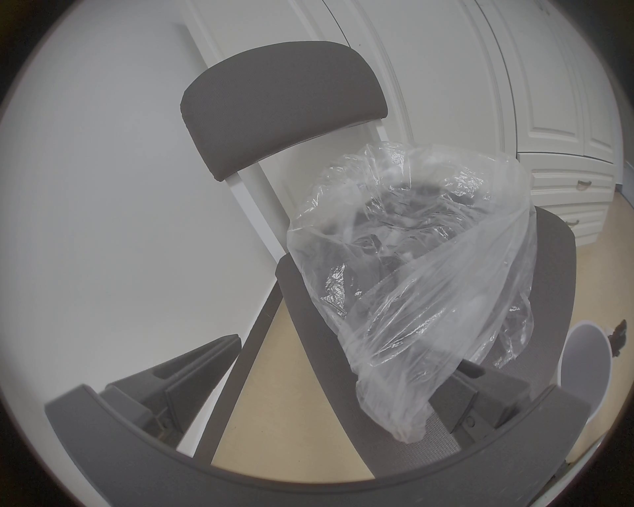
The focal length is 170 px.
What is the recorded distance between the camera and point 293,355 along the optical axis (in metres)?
0.603

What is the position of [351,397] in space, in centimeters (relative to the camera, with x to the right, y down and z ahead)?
(2.7, 11.1, 10.6)

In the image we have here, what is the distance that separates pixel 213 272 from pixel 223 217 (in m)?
0.221

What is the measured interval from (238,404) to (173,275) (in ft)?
1.795

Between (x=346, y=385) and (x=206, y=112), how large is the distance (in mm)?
373

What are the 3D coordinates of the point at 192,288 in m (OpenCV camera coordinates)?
(-0.410, 0.112, 0.486)

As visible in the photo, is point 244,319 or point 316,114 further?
point 244,319

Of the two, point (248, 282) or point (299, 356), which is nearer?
point (299, 356)

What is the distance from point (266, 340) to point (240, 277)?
1.014ft

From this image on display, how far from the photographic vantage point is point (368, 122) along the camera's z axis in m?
0.324

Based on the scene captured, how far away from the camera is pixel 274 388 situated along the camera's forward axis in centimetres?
52.1

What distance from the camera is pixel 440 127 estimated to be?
12.31 inches

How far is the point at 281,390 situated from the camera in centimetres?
50.6

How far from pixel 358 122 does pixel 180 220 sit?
0.587 metres

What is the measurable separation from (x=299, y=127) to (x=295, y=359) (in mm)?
705

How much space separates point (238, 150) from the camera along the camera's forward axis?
221mm

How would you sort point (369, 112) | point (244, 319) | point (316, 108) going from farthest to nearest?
1. point (244, 319)
2. point (369, 112)
3. point (316, 108)

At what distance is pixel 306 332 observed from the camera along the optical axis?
0.178 meters

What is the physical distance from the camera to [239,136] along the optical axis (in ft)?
0.697

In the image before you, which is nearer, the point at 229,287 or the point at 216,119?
the point at 216,119

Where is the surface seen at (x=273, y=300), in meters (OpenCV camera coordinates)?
(-0.212, 0.227, 0.809)

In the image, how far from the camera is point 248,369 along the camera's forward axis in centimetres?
60.1

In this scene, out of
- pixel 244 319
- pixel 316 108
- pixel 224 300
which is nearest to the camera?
pixel 316 108
